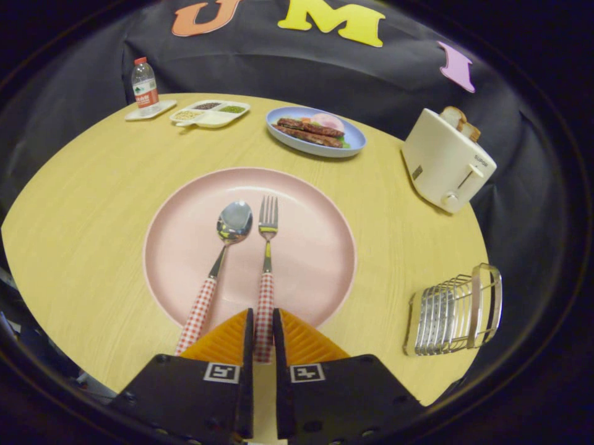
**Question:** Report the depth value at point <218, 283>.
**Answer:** 159 mm

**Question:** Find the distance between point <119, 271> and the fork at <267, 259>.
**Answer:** 157 mm

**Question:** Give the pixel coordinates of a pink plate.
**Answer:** <314, 247>

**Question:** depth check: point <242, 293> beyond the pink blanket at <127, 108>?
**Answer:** This photo doesn't show any pink blanket.

